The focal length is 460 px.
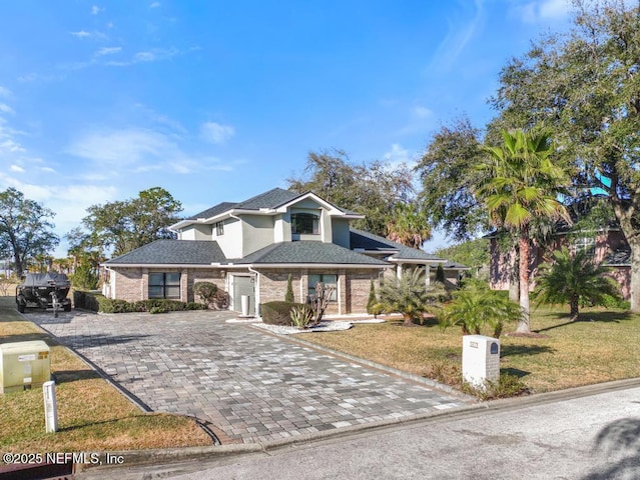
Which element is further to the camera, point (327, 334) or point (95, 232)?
point (95, 232)

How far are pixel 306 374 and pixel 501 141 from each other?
2165cm

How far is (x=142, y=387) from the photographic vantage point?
9.82 m

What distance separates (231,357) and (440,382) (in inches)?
243

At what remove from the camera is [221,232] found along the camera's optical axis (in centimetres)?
3201

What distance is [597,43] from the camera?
77.9 ft

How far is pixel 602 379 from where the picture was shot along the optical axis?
422 inches

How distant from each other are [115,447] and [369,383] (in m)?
5.70

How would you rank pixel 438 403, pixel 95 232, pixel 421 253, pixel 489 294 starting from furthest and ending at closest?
pixel 95 232 > pixel 421 253 > pixel 489 294 > pixel 438 403

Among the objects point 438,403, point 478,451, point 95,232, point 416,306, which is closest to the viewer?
point 478,451

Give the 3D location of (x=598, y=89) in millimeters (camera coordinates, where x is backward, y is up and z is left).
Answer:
(-21829, 7236, -13364)

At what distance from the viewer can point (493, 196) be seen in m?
17.1

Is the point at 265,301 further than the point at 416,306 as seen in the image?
Yes

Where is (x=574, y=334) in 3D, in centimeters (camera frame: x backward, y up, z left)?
(-1797, -374, -1005)

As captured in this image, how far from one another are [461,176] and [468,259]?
50811 millimetres

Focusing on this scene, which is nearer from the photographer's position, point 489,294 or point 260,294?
point 489,294

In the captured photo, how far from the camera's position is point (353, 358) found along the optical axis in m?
13.1

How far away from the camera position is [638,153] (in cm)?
2123

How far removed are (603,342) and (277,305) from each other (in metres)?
13.0

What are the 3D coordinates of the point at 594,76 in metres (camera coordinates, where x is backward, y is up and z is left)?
(-23.52, 8.47, -14.19)

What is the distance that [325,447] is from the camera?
6.72m

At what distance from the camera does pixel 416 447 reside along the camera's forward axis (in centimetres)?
665

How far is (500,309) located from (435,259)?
20.2 metres
